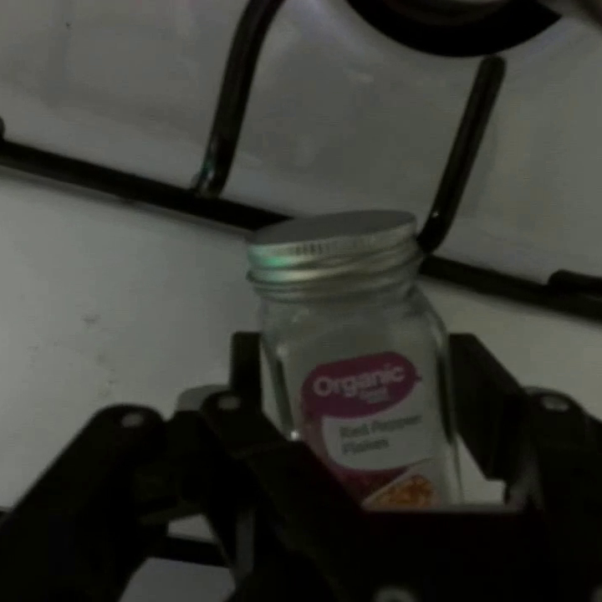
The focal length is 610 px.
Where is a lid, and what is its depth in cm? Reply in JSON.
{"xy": [330, 245], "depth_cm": 13.4}
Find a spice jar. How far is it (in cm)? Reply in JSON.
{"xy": [353, 327], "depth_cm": 13.8}
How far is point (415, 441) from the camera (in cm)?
14.1
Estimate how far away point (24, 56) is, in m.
0.174
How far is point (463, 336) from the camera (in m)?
0.158
